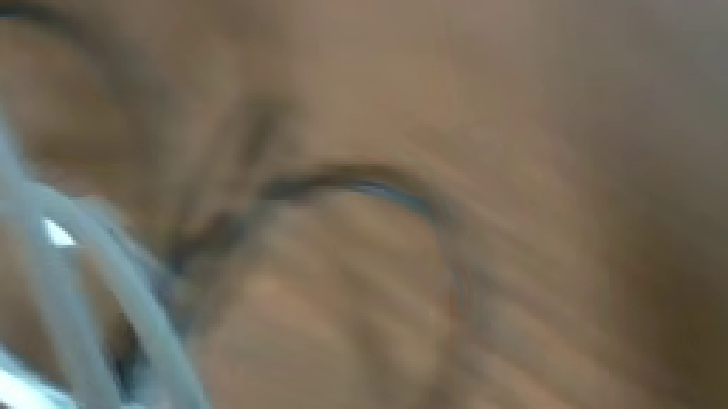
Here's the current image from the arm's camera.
### If you stretched a string from the spot at pixel (656,139) straight to the spot at pixel (565,393), how long would it be? No need to be exact.
5 in

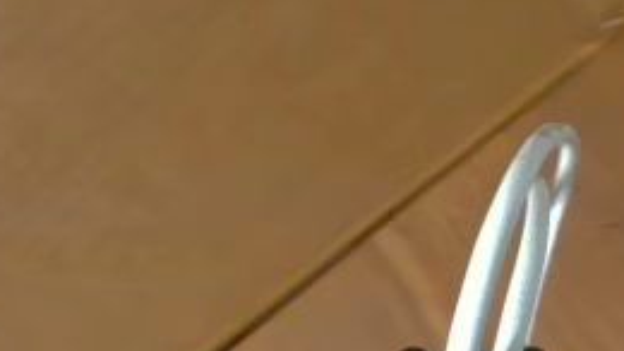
### If you stretched a string from the spot at pixel (543,80) straight to the spot at pixel (92,239), how long would it be? No need to be exact.
7 in

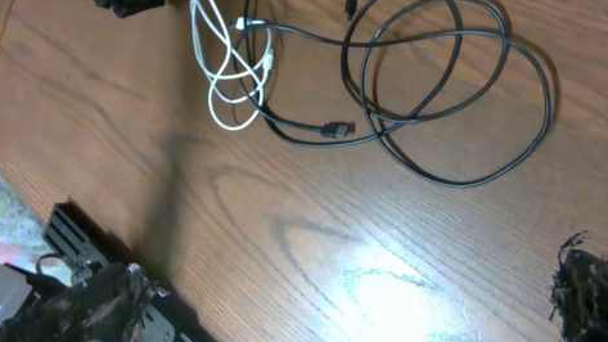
### If you stretched a string from the spot at pixel (307,288) straight to the spot at pixel (595,206), how long would it be? No need to be exact.
11 in

